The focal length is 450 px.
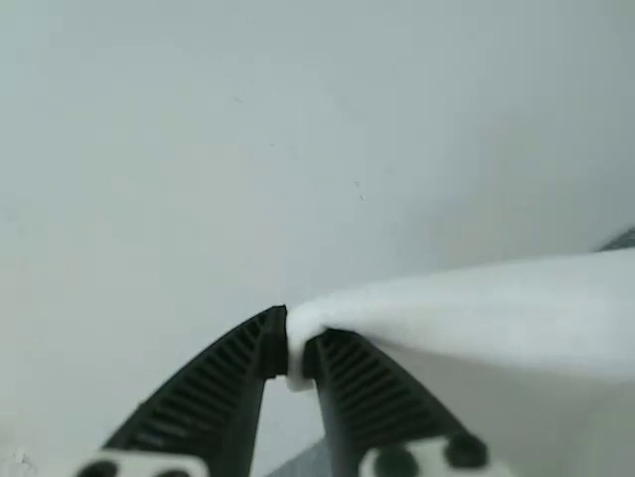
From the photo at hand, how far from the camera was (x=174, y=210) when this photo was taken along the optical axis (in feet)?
1.058

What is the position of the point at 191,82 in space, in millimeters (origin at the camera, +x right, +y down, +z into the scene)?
(-81, -100, 288)

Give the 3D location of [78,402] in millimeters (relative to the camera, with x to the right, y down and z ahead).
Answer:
(-204, 140, 384)

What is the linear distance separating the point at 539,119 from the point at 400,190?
0.109 m

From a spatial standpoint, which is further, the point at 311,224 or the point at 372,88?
the point at 311,224

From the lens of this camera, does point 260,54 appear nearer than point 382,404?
No

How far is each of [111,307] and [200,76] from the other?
190 millimetres

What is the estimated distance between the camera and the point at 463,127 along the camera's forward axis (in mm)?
320

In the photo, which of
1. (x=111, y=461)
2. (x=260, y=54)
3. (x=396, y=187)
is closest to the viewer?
(x=111, y=461)

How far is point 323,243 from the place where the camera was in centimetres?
34.7

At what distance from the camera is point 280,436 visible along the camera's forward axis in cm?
43.3

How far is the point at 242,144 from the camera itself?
308mm

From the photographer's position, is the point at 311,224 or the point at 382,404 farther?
the point at 311,224

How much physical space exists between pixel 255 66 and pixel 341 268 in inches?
6.43

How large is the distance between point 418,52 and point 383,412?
0.870 feet

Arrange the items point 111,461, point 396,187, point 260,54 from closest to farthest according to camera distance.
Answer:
point 111,461 < point 260,54 < point 396,187

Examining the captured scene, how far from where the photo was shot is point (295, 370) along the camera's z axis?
126mm

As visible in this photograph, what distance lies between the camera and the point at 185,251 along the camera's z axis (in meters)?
0.337

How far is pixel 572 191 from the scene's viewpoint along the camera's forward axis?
1.164ft

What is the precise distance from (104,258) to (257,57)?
0.601ft

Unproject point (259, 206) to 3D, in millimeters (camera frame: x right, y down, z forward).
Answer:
(-42, -24, 328)

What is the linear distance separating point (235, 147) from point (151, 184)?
0.211ft

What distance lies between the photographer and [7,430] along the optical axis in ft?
1.279
